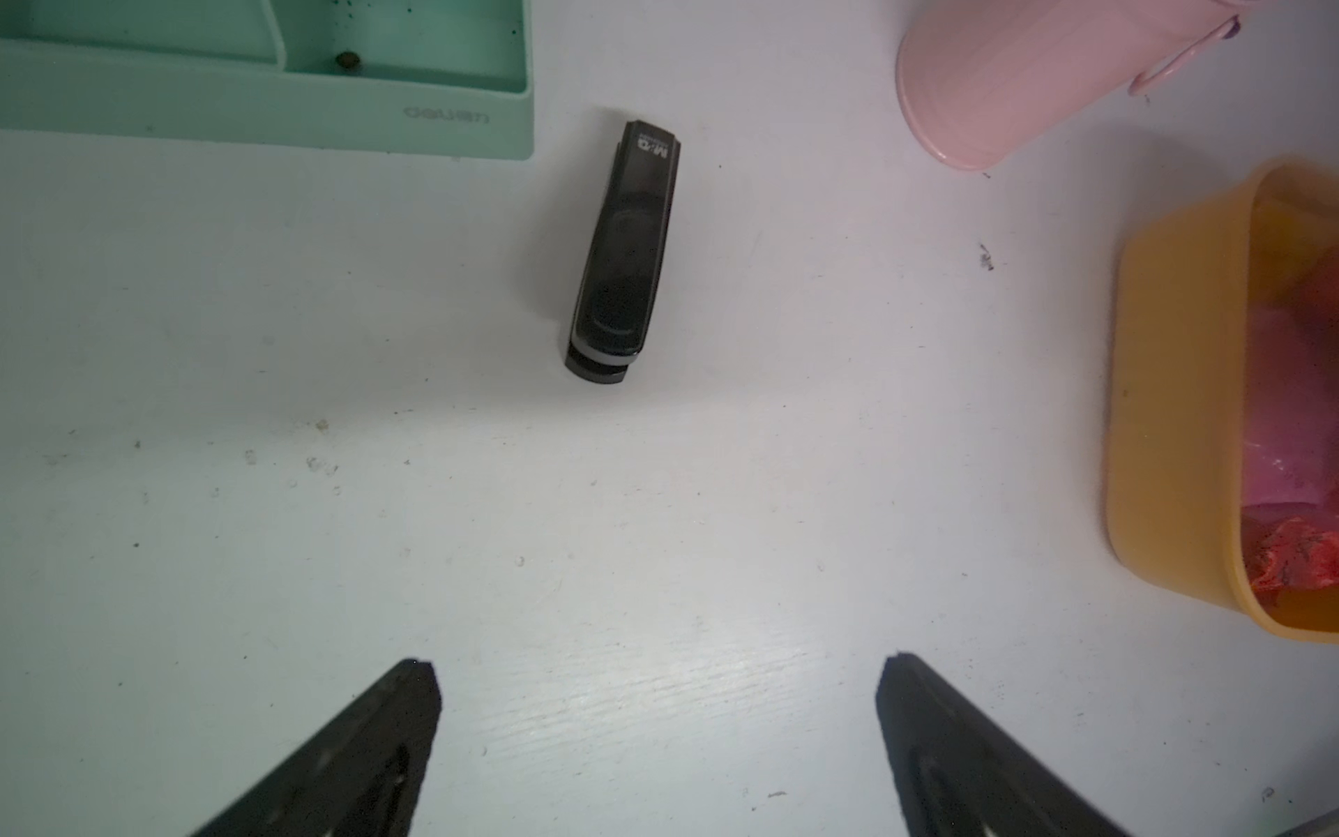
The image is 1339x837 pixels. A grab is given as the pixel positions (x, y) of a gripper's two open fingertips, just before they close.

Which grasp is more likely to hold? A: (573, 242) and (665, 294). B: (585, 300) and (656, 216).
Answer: A

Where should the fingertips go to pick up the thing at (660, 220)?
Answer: [[566, 238], [674, 276]]

